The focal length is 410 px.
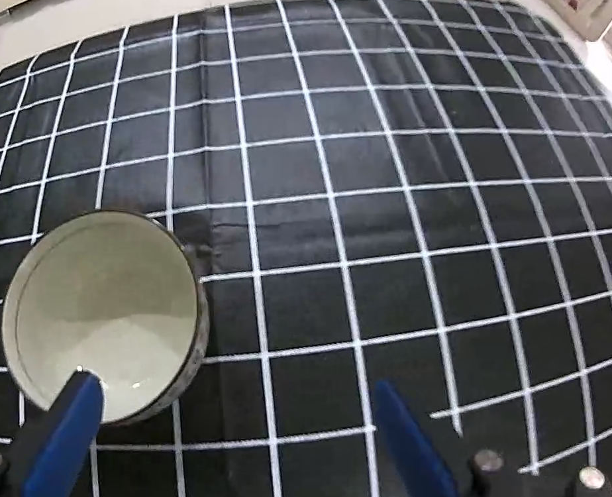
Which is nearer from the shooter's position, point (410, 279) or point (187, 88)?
point (410, 279)

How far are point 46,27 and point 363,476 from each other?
1476 millimetres

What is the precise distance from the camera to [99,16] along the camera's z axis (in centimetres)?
100.5

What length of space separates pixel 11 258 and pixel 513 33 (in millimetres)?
506

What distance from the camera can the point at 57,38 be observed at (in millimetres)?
966

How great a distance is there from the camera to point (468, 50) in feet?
1.068

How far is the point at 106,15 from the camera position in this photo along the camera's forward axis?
1.005 m

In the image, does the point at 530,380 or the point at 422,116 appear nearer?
the point at 530,380

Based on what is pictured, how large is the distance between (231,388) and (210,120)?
184 millimetres

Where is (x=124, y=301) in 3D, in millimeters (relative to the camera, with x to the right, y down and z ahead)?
(-100, 29, 205)

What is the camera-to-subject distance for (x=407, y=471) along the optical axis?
88 mm

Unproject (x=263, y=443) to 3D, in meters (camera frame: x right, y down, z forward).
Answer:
(-0.019, 0.100, 0.190)

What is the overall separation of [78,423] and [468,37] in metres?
0.417

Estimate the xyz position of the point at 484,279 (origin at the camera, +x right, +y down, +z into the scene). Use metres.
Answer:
(0.112, 0.018, 0.234)

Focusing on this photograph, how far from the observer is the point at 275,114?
10.94 inches

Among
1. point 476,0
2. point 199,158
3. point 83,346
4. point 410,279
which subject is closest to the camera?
point 83,346

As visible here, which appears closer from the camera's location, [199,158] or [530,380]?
[530,380]

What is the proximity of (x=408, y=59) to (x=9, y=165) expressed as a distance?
342 mm

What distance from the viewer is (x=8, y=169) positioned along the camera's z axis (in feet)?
0.833

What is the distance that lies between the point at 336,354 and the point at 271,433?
54 mm

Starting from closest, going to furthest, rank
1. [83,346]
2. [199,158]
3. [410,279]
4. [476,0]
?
[83,346] < [410,279] < [199,158] < [476,0]

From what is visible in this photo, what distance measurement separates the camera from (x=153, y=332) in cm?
20.5

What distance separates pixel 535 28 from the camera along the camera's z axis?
1.182 ft
